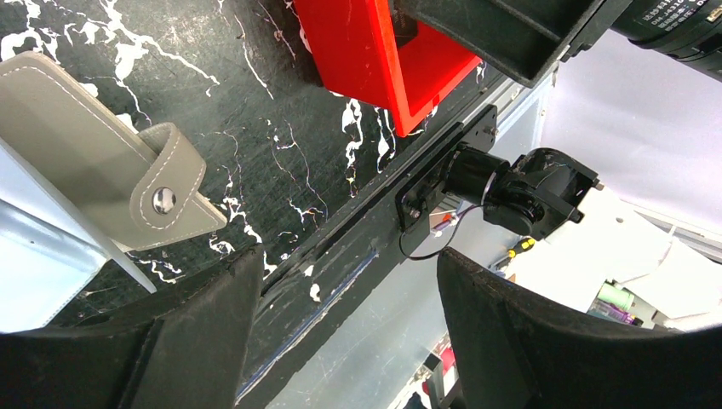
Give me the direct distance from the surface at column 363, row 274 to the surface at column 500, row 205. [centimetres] 16.7
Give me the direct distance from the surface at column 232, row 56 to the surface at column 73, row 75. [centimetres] 7.8
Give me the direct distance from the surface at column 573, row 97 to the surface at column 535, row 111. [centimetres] 6.4
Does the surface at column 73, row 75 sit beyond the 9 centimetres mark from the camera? Yes
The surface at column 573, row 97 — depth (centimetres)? 59.4
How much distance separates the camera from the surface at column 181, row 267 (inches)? 9.6
